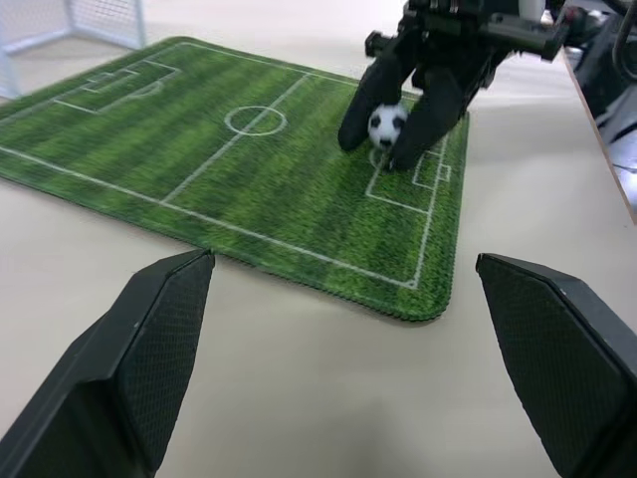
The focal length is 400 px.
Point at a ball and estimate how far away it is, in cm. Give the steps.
Pixel: (385, 124)
Opposite edges: (374, 146), (395, 104)
Size in pixels = sqrt((395 - 374)^2 + (146 - 104)^2) = 47 px
Actual size ≈ 2.4 cm
Distance = focal length * actual size / size in pixels = 400 * 2.4 / 47 = 20.4 cm
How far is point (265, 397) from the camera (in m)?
0.112
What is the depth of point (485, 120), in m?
0.272
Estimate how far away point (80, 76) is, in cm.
24.2
